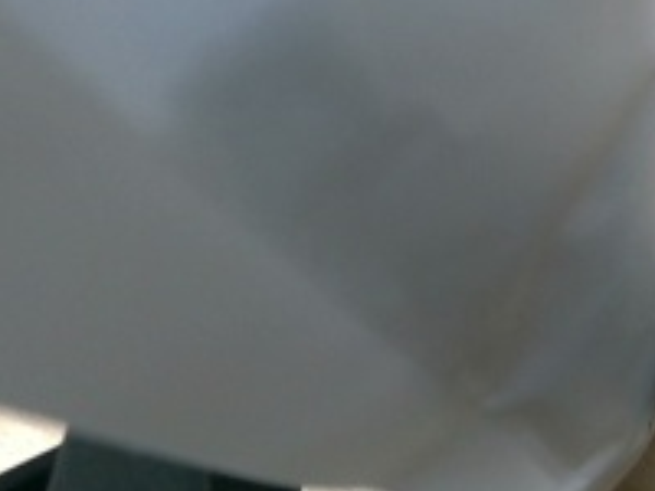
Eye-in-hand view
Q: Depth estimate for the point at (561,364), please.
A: 7.1 cm
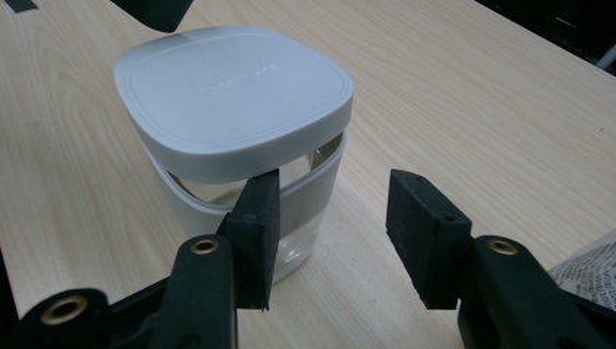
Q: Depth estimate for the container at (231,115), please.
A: 11.0 cm
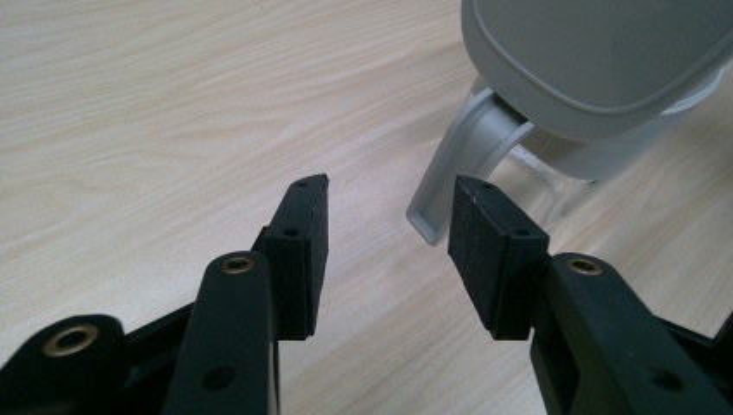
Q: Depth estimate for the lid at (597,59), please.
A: 10.2 cm
